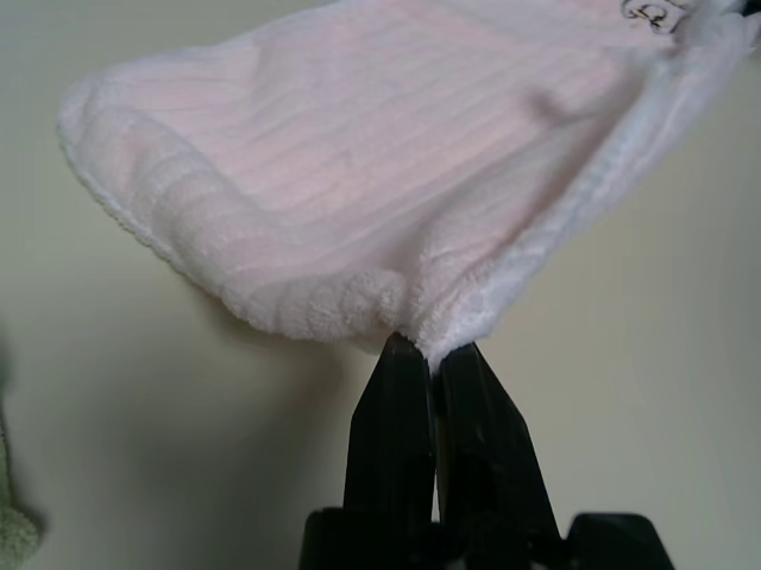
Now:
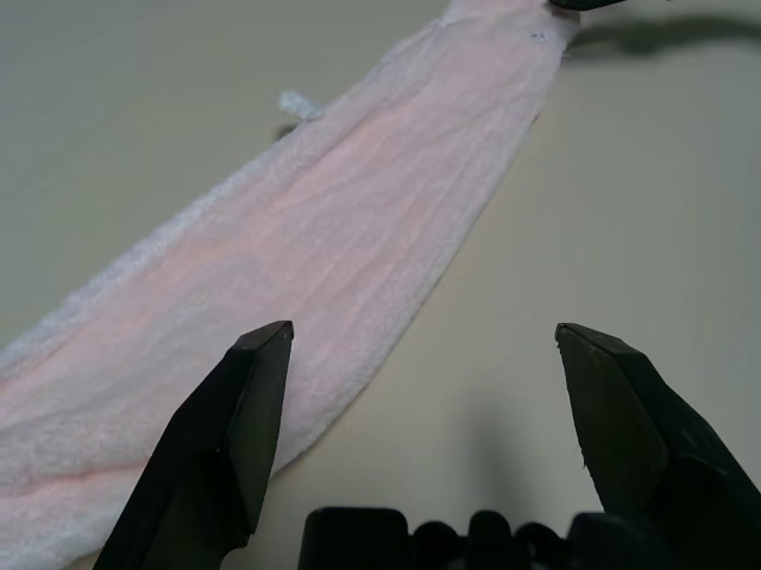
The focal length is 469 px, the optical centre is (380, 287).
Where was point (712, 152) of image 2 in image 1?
[742, 167]
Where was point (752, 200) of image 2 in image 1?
[753, 218]
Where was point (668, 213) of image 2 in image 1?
[689, 207]
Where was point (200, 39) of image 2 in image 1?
out of view
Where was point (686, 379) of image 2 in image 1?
[654, 334]
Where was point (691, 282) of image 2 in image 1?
[684, 267]
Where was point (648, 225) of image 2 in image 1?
[671, 211]
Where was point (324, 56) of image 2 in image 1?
out of view
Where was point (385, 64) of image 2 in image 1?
out of view
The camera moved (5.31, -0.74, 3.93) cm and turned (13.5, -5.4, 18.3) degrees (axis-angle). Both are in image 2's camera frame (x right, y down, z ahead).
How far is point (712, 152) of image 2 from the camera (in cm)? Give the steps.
Same point in image 1: (742, 167)
Lens distortion: small
Corrected for the turn = (742, 167) rotated by (-13.5, 5.4, -18.3) degrees = (751, 159)
Disparity in x = 751 - 712 = 39 px
Pixels from centre = 751 - 380 = 371 px
Depth = (focal length × move right - pixels from centre × move ahead) / disparity = (469 × 5.31 - 371 × 3.93) / 39 = (2490.39 - 1458.03) / 39 = 1032.36 / 39 = 26.5 cm
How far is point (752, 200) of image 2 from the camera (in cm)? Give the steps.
Same point in image 1: (753, 218)
Lens distortion: small
Corrected for the turn = (753, 218) rotated by (-13.5, 5.4, -18.3) degrees = (788, 201)
Disparity in x = 788 - 752 = 36 px
Pixels from centre = 788 - 380 = 408 px
Depth = (focal length × move right - pixels from centre × move ahead) / disparity = (469 × 5.31 - 408 × 3.93) / 36 = (2490.39 - 1603.44) / 36 = 886.95 / 36 = 24.6 cm
